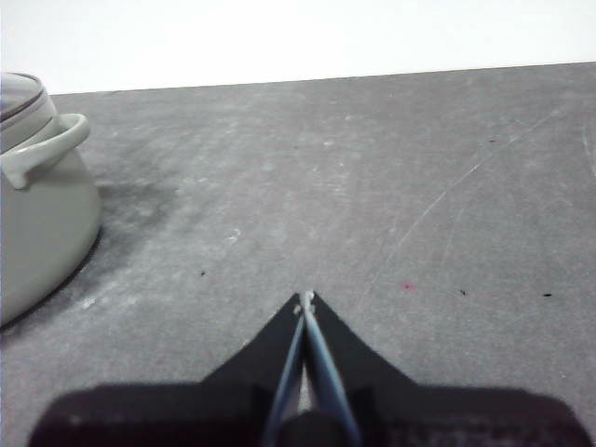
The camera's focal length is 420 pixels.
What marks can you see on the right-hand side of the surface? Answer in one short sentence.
There are pale scratch-like lines and a few small specks, one of them red.
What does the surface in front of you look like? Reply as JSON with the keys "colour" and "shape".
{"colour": "dark grey", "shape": "flat"}
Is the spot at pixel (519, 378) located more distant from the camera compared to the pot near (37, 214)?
no
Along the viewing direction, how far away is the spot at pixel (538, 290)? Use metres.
0.28
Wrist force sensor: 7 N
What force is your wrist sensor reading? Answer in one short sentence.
My wrist force sensor is reading 7 N.
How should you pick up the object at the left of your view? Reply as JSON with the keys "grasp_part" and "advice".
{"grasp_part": "side handle", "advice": "Grip the handle firmly and keep the pot level so that the lid doesn't slide off."}
